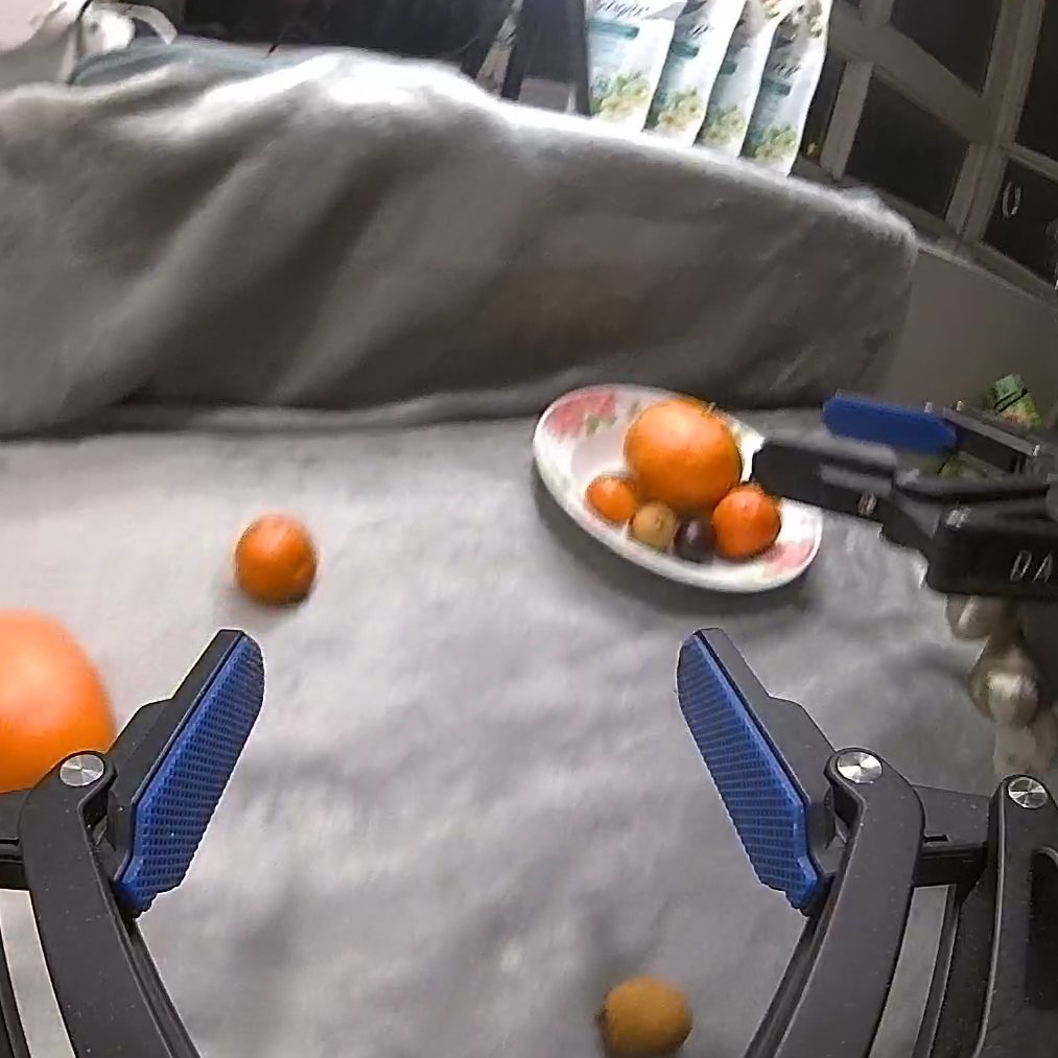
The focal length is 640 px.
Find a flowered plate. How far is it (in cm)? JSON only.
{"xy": [580, 428], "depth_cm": 39.0}
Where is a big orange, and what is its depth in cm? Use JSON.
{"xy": [679, 447], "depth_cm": 33.7}
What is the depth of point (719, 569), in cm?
32.4
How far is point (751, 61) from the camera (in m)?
0.487
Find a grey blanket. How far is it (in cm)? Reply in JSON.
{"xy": [330, 231], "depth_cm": 31.9}
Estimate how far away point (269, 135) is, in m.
0.276
